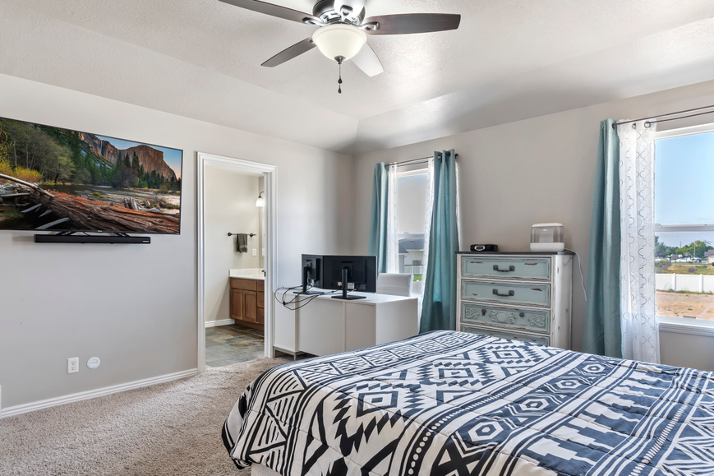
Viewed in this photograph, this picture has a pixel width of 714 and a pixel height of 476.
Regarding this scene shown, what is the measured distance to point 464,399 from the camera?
4.80 ft

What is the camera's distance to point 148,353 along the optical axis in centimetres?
364

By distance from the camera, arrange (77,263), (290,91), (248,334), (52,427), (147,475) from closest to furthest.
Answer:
(147,475), (52,427), (77,263), (290,91), (248,334)

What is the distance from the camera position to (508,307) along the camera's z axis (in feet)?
12.0

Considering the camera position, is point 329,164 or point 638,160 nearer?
point 638,160

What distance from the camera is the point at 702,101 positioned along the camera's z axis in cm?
322

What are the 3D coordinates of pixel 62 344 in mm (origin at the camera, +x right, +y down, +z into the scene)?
(-2318, 840, 3152)

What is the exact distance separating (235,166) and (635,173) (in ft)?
12.1

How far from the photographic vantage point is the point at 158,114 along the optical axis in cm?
376

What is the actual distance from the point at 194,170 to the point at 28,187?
1.37 meters

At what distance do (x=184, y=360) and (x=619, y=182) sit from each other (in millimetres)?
4180

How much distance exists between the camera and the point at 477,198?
4.46m

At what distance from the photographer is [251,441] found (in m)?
1.68

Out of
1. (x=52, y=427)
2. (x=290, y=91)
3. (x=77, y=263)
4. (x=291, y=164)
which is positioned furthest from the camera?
(x=291, y=164)

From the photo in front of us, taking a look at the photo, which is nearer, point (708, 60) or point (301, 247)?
point (708, 60)

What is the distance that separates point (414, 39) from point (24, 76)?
112 inches

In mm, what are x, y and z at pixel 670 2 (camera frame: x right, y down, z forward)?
(1853, -1392, 2533)

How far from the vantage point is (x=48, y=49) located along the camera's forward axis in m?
2.87

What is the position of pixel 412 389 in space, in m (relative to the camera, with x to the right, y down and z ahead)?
(0.21, 0.58, 1.57)

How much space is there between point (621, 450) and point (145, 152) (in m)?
3.81

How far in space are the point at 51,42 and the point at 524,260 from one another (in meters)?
3.95

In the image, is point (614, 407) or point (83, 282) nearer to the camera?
point (614, 407)

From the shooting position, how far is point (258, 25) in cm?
276
